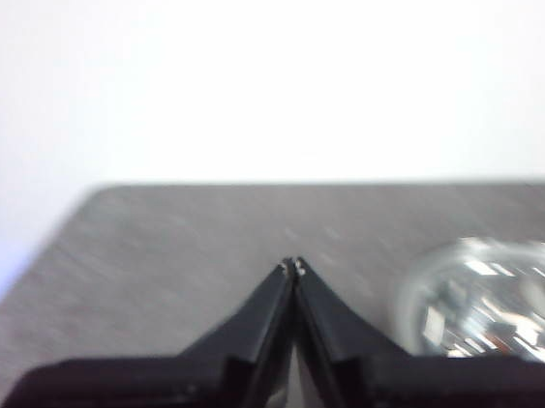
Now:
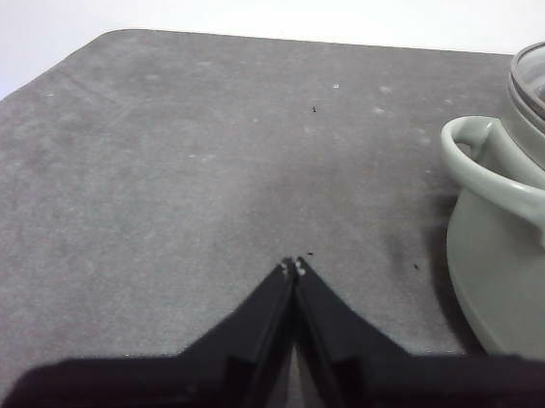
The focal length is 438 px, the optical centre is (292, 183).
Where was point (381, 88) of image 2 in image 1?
[326, 230]
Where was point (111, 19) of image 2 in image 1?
[90, 177]
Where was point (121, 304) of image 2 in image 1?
out of view
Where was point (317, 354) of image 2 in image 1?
on the gripper
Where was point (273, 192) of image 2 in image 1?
hidden
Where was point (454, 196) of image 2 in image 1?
hidden
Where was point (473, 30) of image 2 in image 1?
[400, 161]
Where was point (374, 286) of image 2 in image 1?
out of view
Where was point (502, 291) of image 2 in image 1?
out of view
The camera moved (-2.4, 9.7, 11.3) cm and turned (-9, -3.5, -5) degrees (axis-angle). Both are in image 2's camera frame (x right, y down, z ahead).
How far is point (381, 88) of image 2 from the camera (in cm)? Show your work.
Same point in image 1: (326, 230)
Lens distortion: small
With the camera's turn undone = (326, 230) rotated by (9, 3.5, 5) degrees = (352, 165)
Shift in y = 165 - 88 = 77 px
Pixels from centre = 165 - 183 = -18 px
Depth = (focal length · move down - pixels from centre · move ahead) / shift = (438 · 9.7 - (-18) · 11.3) / 77 = (4248.6 - (-203.4)) / 77 = 4452 / 77 = 57.8 cm
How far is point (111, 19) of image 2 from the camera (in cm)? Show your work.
Same point in image 1: (90, 177)
Lens distortion: small
With the camera's turn undone = (90, 177) rotated by (9, 3.5, 5) degrees = (123, 92)
Shift in y = 92 - 19 = 73 px
Pixels from centre = 92 - 183 = -91 px
Depth = (focal length · move down - pixels from centre · move ahead) / shift = (438 · 9.7 - (-91) · 11.3) / 73 = (4248.6 - (-1028.3)) / 73 = 5276.9 / 73 = 72.3 cm
